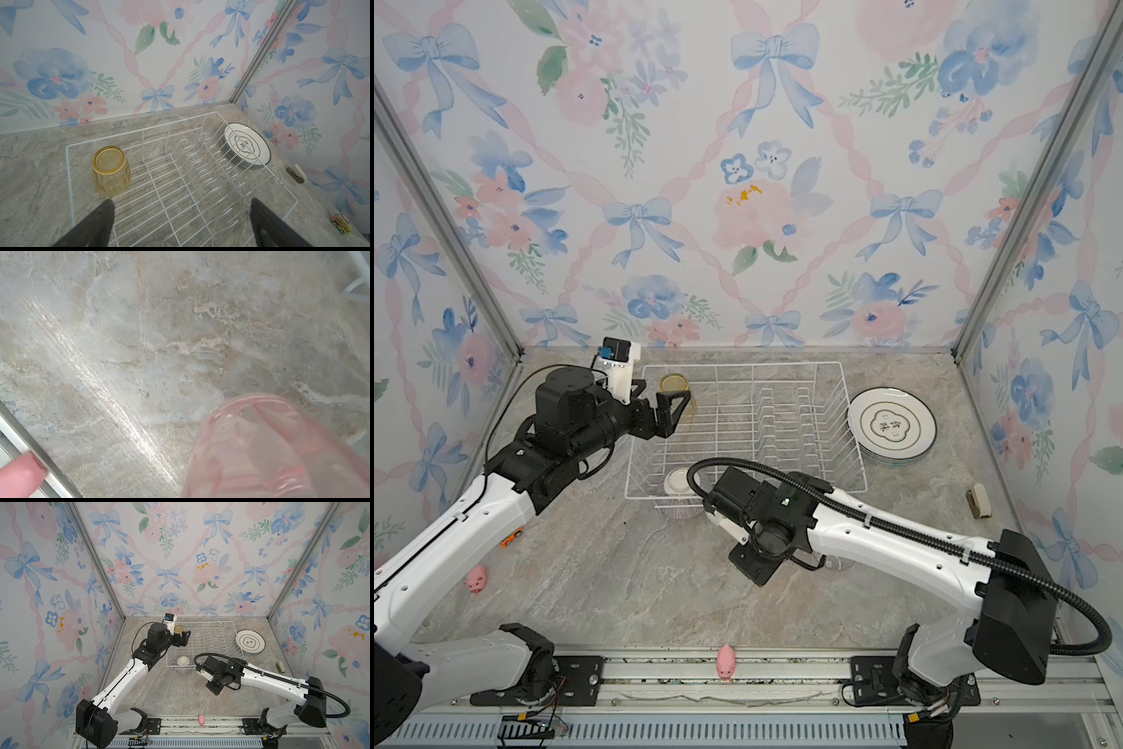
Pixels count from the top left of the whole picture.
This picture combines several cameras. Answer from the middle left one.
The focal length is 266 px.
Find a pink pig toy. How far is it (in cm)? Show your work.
Position in the image: (14, 483)
Opposite edges: (2, 467), (31, 495)
Span in pixels = √((31 − 2)² + (495 − 467)²) = 40 px
True span ≈ 3.0 cm
Depth = focal length × true span ÷ span in pixels = 266 × 3.0 ÷ 40 = 19.9 cm
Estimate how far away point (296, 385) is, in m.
0.200
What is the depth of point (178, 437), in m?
0.213
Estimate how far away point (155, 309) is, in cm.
19.2
